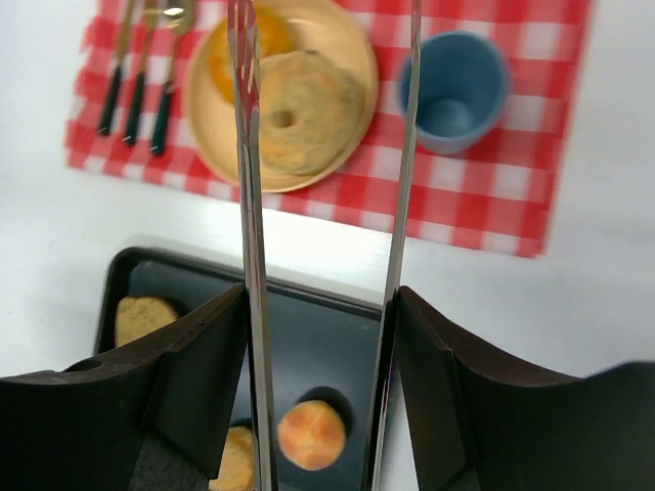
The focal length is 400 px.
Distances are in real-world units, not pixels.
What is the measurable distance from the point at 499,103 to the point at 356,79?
0.494 ft

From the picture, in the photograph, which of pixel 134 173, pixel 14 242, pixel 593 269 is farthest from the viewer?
pixel 14 242

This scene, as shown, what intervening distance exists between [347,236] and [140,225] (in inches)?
9.72

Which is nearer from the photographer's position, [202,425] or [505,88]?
[202,425]

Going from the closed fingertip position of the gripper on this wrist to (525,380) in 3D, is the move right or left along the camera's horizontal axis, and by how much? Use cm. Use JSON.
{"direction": "right", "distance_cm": 3.6}

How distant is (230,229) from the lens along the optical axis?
0.44 metres

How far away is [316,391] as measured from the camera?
41.7 centimetres

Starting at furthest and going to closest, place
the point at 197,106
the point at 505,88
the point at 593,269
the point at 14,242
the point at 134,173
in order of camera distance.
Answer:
the point at 14,242
the point at 134,173
the point at 197,106
the point at 593,269
the point at 505,88

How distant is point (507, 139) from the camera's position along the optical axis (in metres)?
0.37

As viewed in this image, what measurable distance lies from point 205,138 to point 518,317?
358 millimetres

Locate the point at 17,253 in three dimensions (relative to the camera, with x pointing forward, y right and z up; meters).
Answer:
(0.510, -0.410, -0.014)

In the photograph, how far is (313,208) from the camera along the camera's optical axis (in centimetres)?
40.3

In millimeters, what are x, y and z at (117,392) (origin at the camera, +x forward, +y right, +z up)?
(62, -34, -23)

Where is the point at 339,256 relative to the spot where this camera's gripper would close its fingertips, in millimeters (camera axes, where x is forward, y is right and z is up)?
(261, 8, 5)

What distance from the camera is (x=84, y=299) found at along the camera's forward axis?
486 millimetres

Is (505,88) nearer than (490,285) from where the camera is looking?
Yes

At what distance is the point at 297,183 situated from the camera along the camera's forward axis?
1.285ft

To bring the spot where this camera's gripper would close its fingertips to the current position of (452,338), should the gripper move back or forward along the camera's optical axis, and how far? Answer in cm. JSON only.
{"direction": "back", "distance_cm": 5.6}

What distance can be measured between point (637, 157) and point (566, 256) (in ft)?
0.34

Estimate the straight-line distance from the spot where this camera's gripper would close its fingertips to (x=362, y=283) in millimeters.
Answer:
259

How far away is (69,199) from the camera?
0.49m

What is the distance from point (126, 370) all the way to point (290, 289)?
342 mm

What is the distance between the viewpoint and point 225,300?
126 mm

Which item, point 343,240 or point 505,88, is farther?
point 343,240

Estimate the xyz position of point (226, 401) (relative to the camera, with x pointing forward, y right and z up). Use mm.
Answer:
(120, -33, -48)

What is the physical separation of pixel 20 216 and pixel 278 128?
0.38 meters

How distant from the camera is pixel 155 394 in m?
0.07
